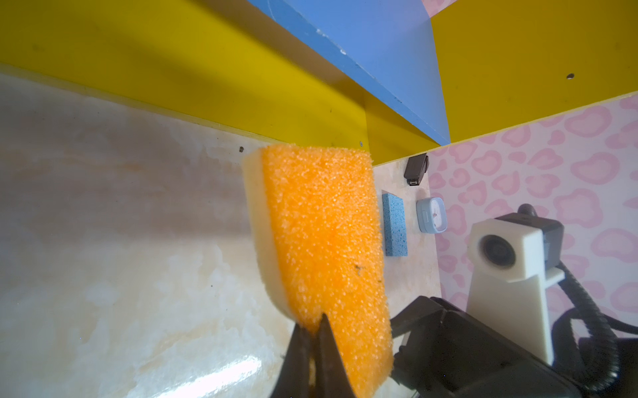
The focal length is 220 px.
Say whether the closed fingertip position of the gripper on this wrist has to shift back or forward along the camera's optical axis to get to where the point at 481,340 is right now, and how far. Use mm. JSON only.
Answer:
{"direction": "forward", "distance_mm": 56}

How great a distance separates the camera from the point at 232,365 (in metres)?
0.204

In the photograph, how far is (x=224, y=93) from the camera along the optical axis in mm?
223

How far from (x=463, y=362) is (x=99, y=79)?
12.54 inches

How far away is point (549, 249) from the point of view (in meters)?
0.134

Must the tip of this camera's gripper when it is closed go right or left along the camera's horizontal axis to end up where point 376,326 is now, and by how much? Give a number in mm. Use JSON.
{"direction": "right", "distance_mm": 32}

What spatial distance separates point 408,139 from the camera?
0.381 metres

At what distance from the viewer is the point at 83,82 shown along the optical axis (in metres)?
0.149

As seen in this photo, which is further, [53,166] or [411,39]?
[411,39]

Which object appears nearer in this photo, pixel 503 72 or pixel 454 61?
pixel 503 72

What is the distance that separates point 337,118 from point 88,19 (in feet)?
0.954

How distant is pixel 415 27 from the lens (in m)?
0.286

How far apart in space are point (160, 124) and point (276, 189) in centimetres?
16.9

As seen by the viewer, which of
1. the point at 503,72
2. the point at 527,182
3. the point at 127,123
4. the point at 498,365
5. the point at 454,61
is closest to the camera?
the point at 498,365

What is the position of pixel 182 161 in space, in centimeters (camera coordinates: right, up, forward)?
(-11.4, 3.1, 19.8)

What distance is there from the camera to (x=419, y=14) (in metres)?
0.312

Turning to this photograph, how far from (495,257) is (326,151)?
5.41 inches

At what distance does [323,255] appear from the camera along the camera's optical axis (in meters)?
0.090

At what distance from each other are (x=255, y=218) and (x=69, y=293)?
151 mm

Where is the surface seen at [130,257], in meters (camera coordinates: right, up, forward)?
(-0.132, -0.040, 0.163)

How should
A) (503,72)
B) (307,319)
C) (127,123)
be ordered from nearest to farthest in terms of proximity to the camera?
(307,319) < (127,123) < (503,72)

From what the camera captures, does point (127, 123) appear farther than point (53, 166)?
Yes

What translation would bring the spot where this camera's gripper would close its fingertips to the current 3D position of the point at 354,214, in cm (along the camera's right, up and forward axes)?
(2.1, 4.4, 1.1)

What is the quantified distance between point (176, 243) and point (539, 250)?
25.3 cm

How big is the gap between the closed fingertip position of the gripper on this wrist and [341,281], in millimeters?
23

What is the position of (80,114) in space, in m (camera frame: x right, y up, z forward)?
(-0.160, 0.055, 0.155)

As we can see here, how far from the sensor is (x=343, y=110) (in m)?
0.380
